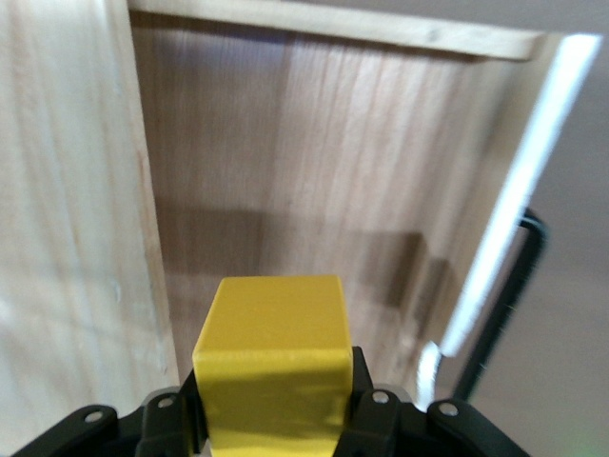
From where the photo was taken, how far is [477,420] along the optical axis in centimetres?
10.1

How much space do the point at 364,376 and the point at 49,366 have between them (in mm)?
194

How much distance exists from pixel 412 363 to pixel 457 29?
204 mm

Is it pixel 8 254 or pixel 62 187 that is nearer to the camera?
pixel 62 187

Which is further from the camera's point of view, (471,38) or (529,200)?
(529,200)

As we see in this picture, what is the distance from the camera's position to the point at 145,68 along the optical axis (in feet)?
0.775

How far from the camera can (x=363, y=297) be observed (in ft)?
0.960

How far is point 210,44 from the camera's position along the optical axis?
0.223 m

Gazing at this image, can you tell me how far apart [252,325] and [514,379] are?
401mm

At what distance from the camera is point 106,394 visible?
0.214m

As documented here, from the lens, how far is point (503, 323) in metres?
0.249

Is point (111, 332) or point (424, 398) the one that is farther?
point (424, 398)

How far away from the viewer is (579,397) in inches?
15.68

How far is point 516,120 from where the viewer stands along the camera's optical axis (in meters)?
0.164

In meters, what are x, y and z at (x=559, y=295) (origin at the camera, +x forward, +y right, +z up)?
(0.352, 0.244, -0.063)

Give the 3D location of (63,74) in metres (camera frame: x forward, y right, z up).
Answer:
(0.132, -0.088, 0.056)

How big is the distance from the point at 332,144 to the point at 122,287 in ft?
0.492

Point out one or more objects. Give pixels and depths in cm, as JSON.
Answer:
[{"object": "block", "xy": [273, 362], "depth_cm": 11.2}]
